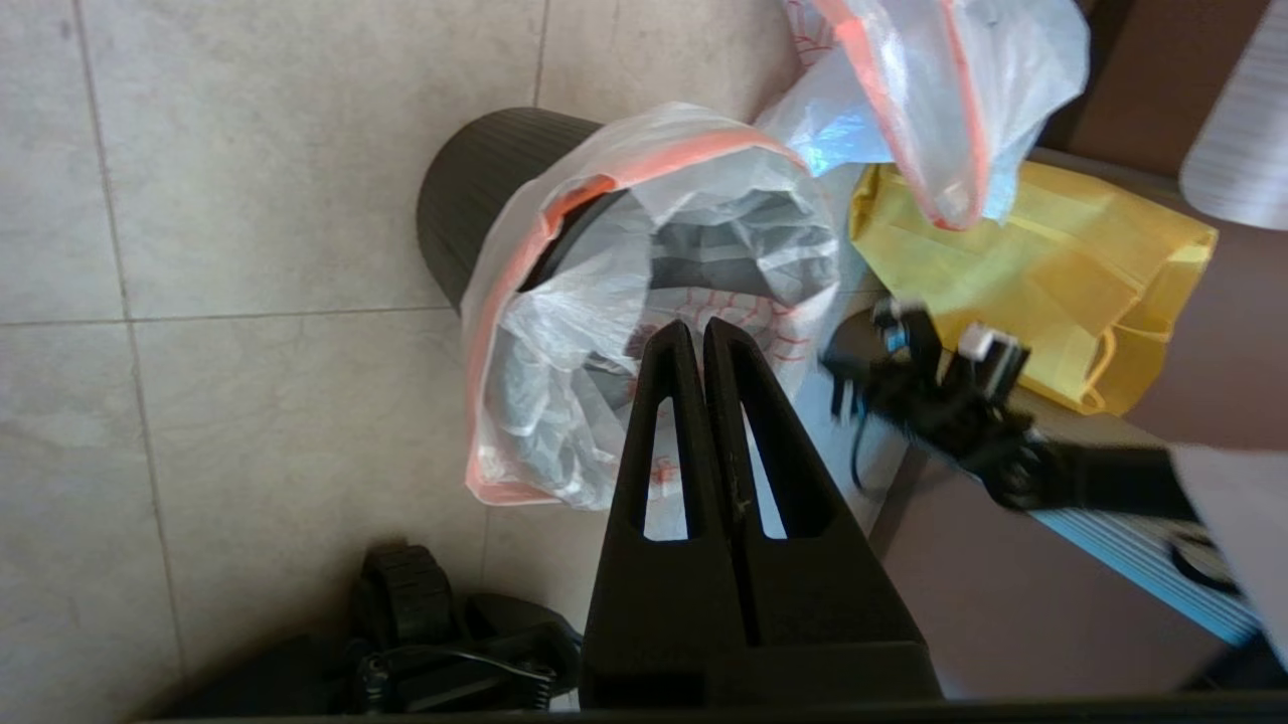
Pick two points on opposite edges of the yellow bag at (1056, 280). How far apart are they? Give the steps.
Real size ≈ 37.5 cm
Opposite edges: (854, 192), (1171, 330)
Size in pixels = √((1171 − 854)² + (330 − 192)²) = 346 px
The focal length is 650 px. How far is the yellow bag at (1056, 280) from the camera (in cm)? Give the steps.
Distance = focal length × real size / size in pixels = 650 × 37.5 / 346 = 70.4 cm
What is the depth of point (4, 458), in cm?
48.2
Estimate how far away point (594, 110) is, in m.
0.608
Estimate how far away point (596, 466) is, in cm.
43.9
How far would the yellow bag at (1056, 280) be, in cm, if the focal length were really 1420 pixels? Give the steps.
Distance = focal length × real size / size in pixels = 1420 × 37.5 / 346 = 153.9 cm
